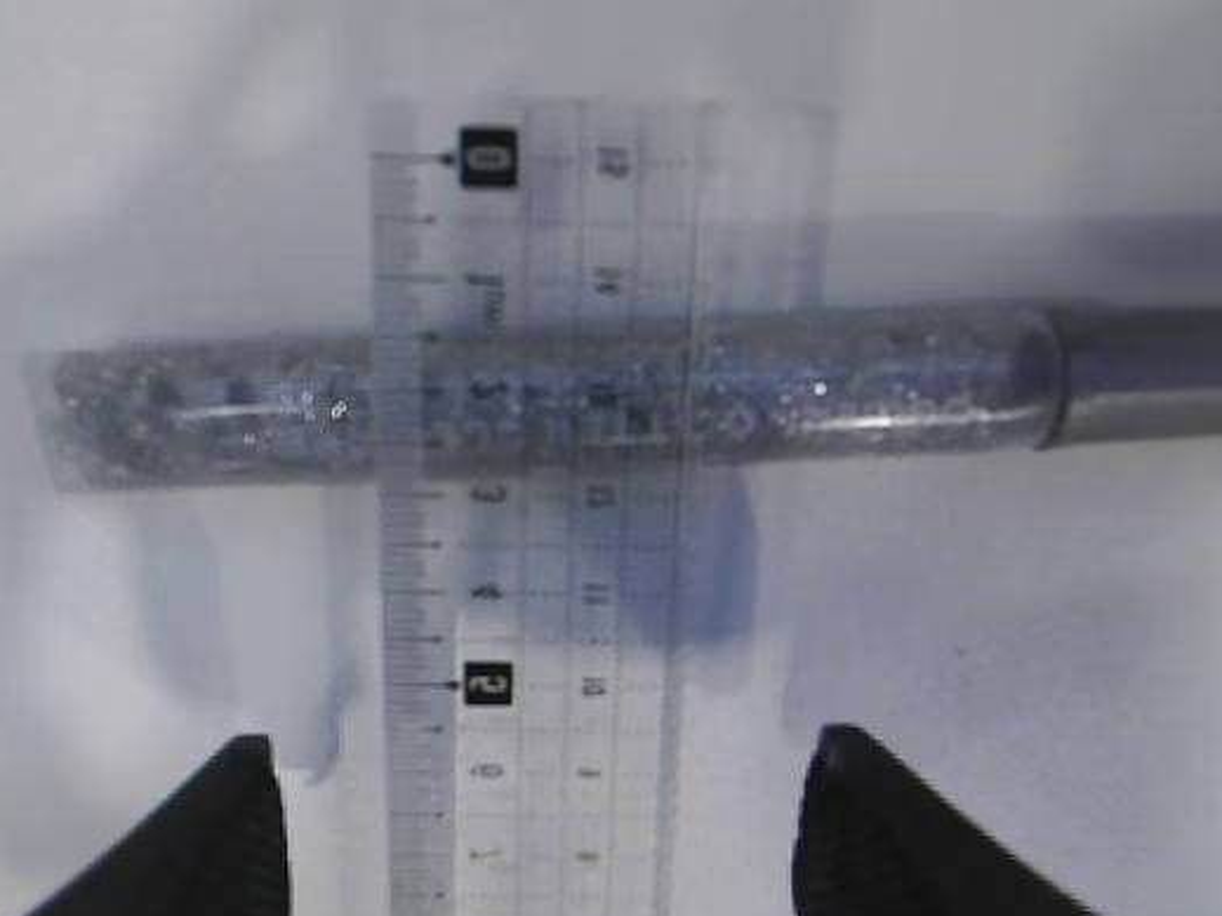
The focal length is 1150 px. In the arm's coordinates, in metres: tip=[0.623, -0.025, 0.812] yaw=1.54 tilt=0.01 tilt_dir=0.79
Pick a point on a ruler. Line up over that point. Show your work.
Ruler: pixel (542, 611)
Going straight down, the gripper lands at: (537, 763)
Gap right in the image ≈ 0.000 m
Gap up in the image ≈ 0.017 m
Image right, in the arm's axes = (cos(yaw), sin(yaw)) = (cos(1.54), sin(1.54)) = (0.031, 1.000)
Image up, in the arm's axes = (-sin(yaw), cos(yaw)) = (-1.000, 0.031)
Move = gap right * image right + gap up * image up = 0.000 * (0.031, 1.000) + 0.017 * (-1.000, 0.031) = (-0.017, 0.001) m
Goal = tip + move = (0.623, -0.025) + (-0.017, 0.001) = (0.606, -0.024) m
Length of the move = sqrt((-0.017)^2 + 0.001^2) = 0.017 m
Lined up before moving (within 0.02 m)? 0.017 < 0.02, so yes
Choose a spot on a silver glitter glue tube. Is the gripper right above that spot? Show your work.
Silver glitter glue tube: pixel (592, 396)
Going straight down, the gripper lands at: (537, 763)
Gap right in the image ≈ 0.006 m
Gap up in the image ≈ 0.038 m
Image right, in the arm's axes = (cos(yaw), sin(yaw)) = (cos(1.54), sin(1.54)) = (0.031, 1.000)
Image up, in the arm's axes = (-sin(yaw), cos(yaw)) = (-1.000, 0.031)
Move = gap right * image right + gap up * image up = 0.006 * (0.031, 1.000) + 0.038 * (-1.000, 0.031) = (-0.038, 0.007) m
Goal = tip + move = (0.623, -0.025) + (-0.038, 0.007) = (0.585, -0.018) m
Length of the move = sqrt((-0.038)^2 + 0.007^2) = 0.039 m
Lined up (within 0.02 m)? 0.039 >= 0.02, so no
